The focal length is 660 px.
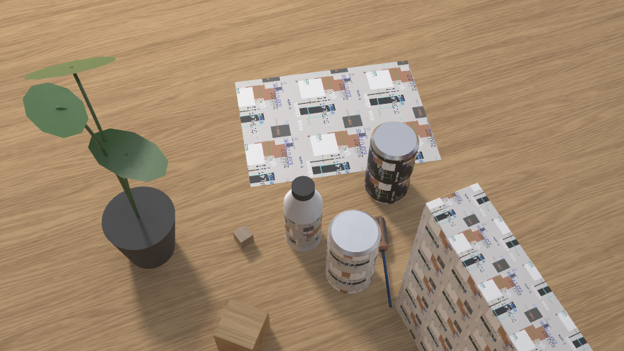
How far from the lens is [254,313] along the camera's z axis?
2.734 feet

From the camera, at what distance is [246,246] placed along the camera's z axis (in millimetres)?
943

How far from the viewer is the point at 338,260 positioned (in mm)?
827

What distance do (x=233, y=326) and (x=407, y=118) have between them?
0.451 m

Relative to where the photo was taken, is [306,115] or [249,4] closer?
[306,115]

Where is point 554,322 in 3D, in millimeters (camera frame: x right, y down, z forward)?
(219, 133, 601)

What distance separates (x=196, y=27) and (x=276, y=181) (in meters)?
0.358

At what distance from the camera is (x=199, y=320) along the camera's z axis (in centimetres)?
88.2

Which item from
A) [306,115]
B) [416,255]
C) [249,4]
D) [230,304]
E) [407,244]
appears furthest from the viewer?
[249,4]

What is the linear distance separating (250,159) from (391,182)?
0.754 ft

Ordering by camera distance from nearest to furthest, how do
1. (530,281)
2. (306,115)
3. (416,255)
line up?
(530,281), (416,255), (306,115)

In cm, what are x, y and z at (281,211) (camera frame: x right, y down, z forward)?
(-4.4, 5.3, 97.5)

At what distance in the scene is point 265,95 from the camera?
3.590ft

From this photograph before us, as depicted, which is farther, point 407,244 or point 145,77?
point 145,77

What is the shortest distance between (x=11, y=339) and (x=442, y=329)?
0.553m

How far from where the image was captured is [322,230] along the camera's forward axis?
3.144 ft

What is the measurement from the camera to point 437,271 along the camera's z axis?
0.702 metres

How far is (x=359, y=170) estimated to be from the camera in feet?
3.331

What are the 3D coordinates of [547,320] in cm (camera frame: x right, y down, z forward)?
(21.3, 13.2, 60.1)

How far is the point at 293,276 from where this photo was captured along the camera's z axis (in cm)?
91.8

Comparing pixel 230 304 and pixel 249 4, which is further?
pixel 249 4

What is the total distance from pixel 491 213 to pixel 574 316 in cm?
32.3

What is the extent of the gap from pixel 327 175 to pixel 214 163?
17.5 centimetres
